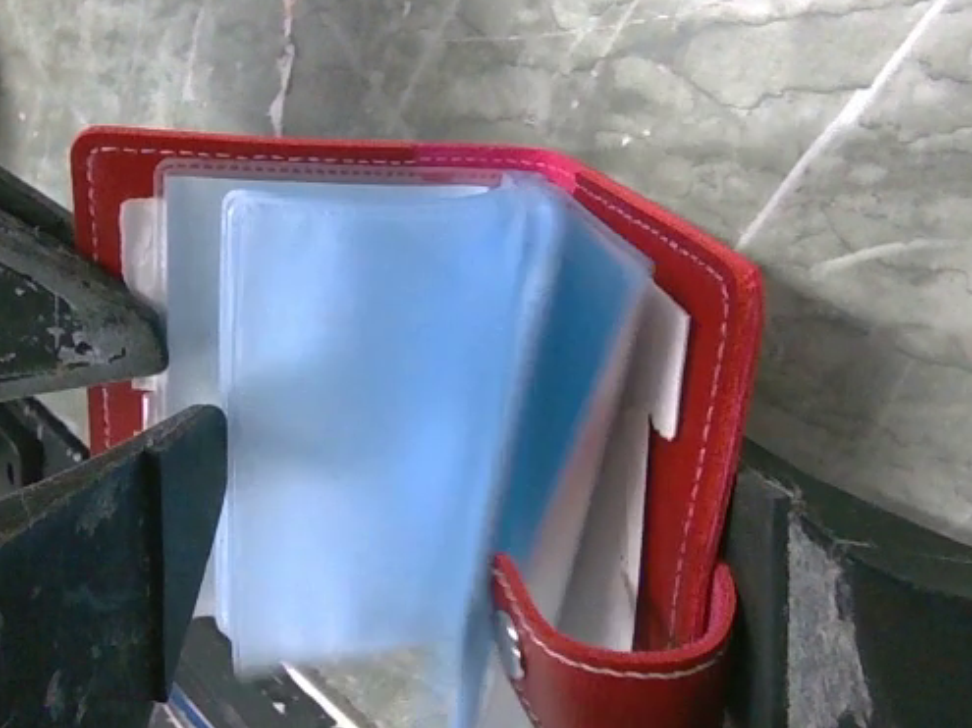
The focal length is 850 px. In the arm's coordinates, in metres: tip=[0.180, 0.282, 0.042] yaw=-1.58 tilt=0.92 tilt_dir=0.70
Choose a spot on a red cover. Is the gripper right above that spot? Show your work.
Red cover: pixel (621, 705)
Spot straight below the gripper: (446, 430)
Gap right in the picture ≈ 0.051 m
Gap up in the picture ≈ -0.018 m
Picture right, in the arm's axes = (cos(yaw), sin(yaw)) = (cos(-1.58), sin(-1.58)) = (-0.009, -1.000)
Picture up, in the arm's axes = (-sin(yaw), cos(yaw)) = (1.000, -0.009)
Move = gap right × picture right + gap up × picture up = 0.051 × (-0.009, -1.000) + (-0.018) × (1.000, -0.009) = (-0.018, -0.051) m
New position = tip + move = (0.180, 0.282) + (-0.018, -0.051) = (0.162, 0.231) m
Length of the move = √((-0.018)² + (-0.051)²) = 0.054 m
Lined up (within 0.02 m)? 0.054 ≥ 0.02, so no
